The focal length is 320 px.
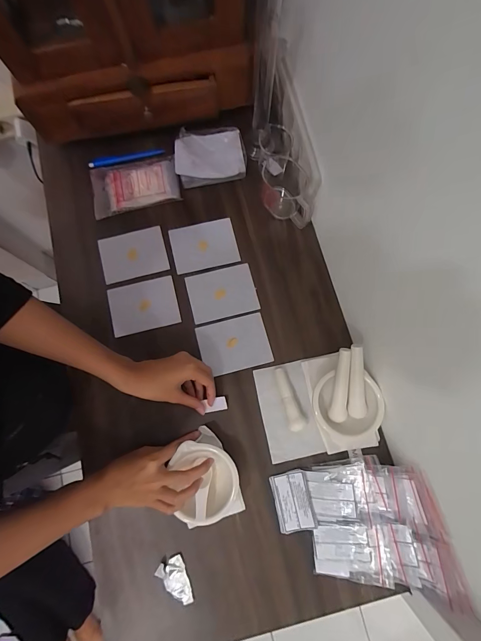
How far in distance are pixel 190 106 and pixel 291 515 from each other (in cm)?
66.8

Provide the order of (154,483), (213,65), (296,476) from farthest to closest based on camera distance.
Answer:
1. (213,65)
2. (296,476)
3. (154,483)

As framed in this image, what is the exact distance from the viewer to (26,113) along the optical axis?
515 mm

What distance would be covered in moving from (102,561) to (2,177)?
0.97 metres

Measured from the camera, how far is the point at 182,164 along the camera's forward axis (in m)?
0.54

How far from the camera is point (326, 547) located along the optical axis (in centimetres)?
43.7

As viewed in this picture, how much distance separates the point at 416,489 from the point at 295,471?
0.15 m

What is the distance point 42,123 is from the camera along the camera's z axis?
1.752 ft

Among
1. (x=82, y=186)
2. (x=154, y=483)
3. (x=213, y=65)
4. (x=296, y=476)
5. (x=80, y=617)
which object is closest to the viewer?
(x=154, y=483)

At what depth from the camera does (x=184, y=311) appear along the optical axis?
21.04 inches

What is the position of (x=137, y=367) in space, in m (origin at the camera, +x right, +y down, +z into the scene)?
(-0.137, 0.063, 0.429)

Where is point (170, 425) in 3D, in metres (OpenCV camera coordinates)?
(-0.107, 0.160, 0.491)

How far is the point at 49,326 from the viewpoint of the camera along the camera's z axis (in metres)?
0.37

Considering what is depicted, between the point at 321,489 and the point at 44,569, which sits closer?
the point at 321,489

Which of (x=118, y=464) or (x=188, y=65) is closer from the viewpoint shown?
(x=118, y=464)

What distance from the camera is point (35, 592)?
99.3 cm

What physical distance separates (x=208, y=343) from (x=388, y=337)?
282 mm

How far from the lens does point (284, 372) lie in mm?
499

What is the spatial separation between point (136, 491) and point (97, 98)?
58.6 cm

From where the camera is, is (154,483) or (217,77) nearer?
(154,483)

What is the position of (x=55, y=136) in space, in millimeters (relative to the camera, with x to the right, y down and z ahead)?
(-323, -322, 560)

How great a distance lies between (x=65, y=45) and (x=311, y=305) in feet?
1.74

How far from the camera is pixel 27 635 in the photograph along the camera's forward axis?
0.96 m
